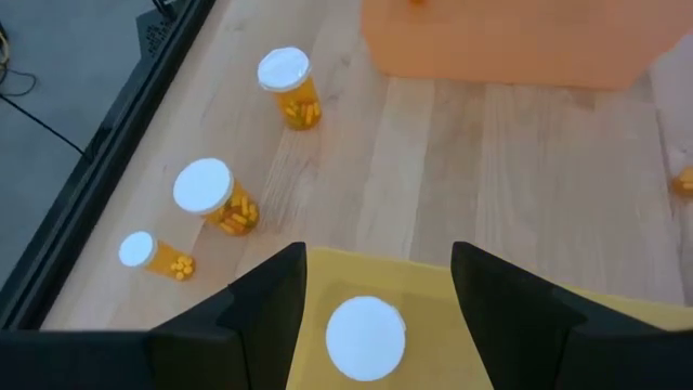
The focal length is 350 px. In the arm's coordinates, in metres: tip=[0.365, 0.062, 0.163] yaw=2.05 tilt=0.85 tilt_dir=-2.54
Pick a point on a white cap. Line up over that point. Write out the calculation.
White cap: pixel (367, 338)
Where the gripper would land: (393, 315)
Error right in the picture ≈ -0.015 m
Error up in the picture ≈ -0.012 m
Picture right, in the arm's axes = (cos(yaw), sin(yaw)) = (cos(2.05), sin(2.05)) = (-0.461, 0.887)
Picture up, in the arm's axes = (-sin(yaw), cos(yaw)) = (-0.887, -0.461)
Move = error right · picture right + error up · picture up = -0.015 · (-0.461, 0.887) + (-0.012) · (-0.887, -0.461) = (0.018, -0.008) m
Goal = tip + move = (0.365, 0.062) + (0.018, -0.008) = (0.383, 0.054) m
Distance to move = √(0.018² + (-0.008)²) = 0.01970 m
Lined up before the move (within 0.02 m)? 0.01970 < 0.02, so yes
